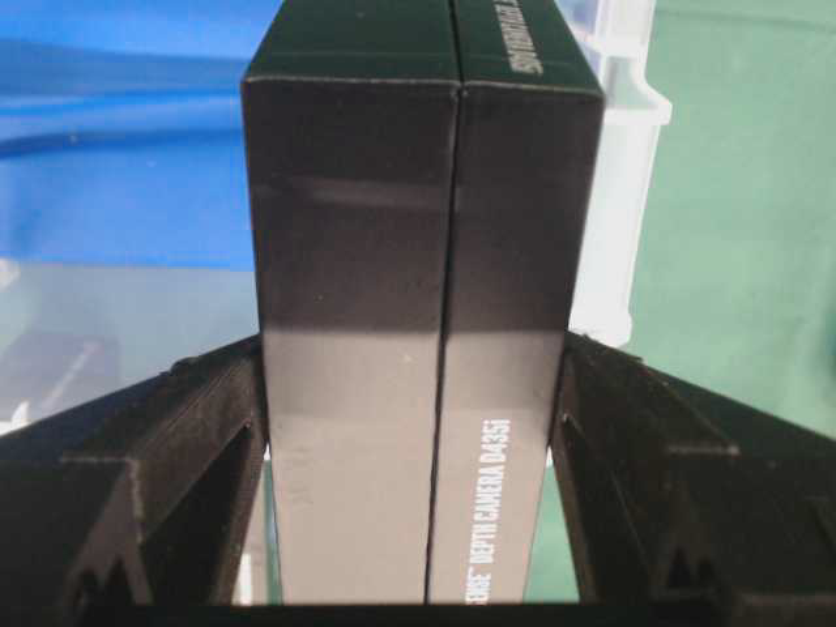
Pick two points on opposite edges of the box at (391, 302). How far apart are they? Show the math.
Actual span ≈ 5.1 cm
Endpoints: (259, 302), (571, 302)
Apparent span = 571 − 259 = 312 px
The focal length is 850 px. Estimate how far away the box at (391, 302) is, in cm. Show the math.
Distance = focal length × actual span ÷ apparent span = 850 × 5.1 ÷ 312 = 13.9 cm
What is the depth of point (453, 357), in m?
0.145
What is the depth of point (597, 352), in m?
0.135
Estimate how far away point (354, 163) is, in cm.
12.3
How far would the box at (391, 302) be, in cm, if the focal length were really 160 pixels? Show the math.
Distance = focal length × actual span ÷ apparent span = 160 × 5.1 ÷ 312 = 2.6 cm
